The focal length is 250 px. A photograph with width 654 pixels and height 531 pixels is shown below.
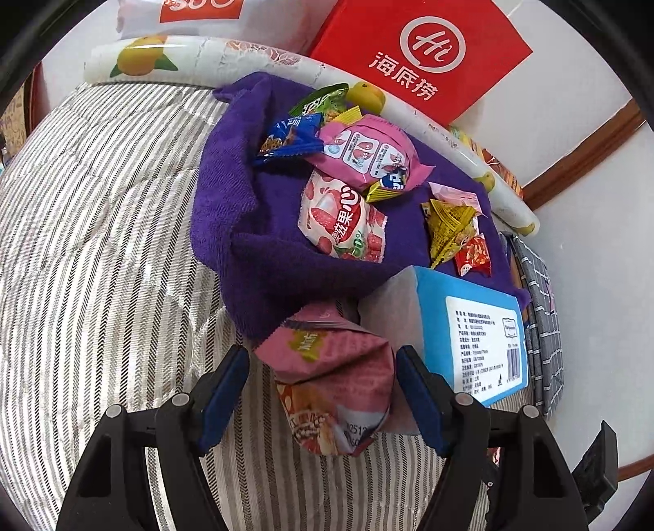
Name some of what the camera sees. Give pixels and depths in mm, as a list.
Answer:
- crumpled pink snack bag [335, 380]: 97 mm
- purple towel [229, 213]: 105 mm
- blue tissue pack [470, 339]: 124 mm

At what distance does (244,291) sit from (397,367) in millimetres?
78

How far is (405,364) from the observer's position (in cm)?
10.0

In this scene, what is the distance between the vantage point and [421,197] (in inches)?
10.25

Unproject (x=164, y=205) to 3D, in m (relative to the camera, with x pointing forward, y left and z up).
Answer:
(0.133, 0.102, 0.051)

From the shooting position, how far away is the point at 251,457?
0.105 meters

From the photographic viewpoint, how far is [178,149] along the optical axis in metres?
0.150

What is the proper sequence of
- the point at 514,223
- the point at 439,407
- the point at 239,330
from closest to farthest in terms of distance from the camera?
the point at 439,407 < the point at 239,330 < the point at 514,223

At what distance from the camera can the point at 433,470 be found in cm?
14.8

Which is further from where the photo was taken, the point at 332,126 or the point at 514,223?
the point at 514,223

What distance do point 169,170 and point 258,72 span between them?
0.131m

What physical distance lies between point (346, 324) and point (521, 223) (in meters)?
0.541

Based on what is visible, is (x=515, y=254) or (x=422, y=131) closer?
(x=422, y=131)

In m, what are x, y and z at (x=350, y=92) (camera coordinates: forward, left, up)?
(0.204, -0.029, 0.199)

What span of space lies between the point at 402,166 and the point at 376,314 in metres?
0.103

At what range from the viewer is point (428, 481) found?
142mm

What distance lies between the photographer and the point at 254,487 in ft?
0.320

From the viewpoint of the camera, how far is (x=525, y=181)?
507mm
